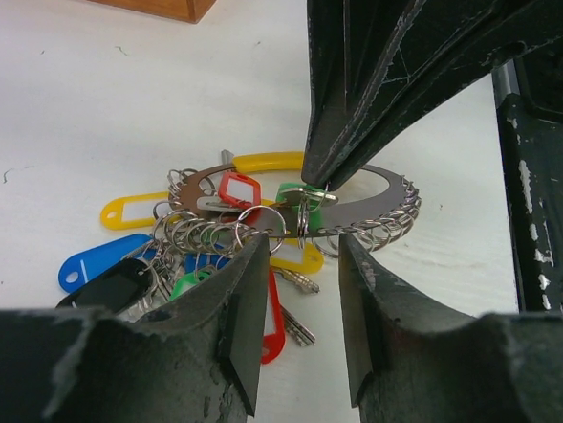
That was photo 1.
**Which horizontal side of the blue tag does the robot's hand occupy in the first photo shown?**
right

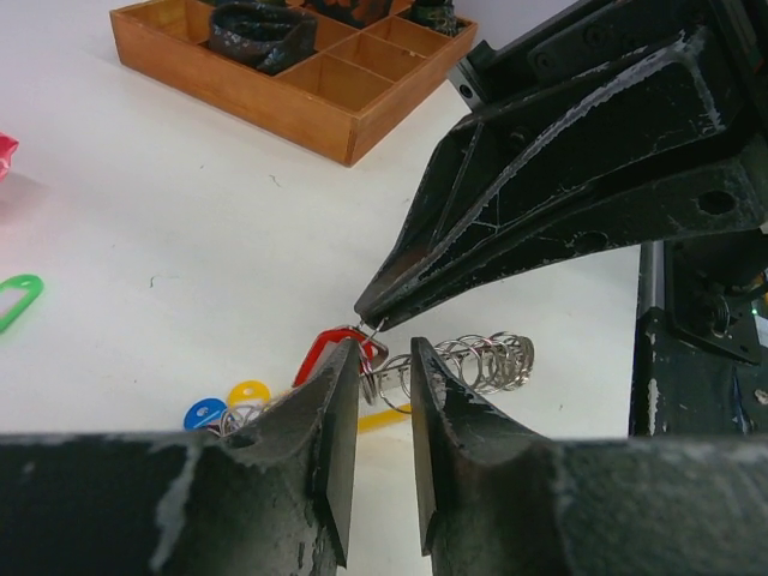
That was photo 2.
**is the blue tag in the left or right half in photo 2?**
left

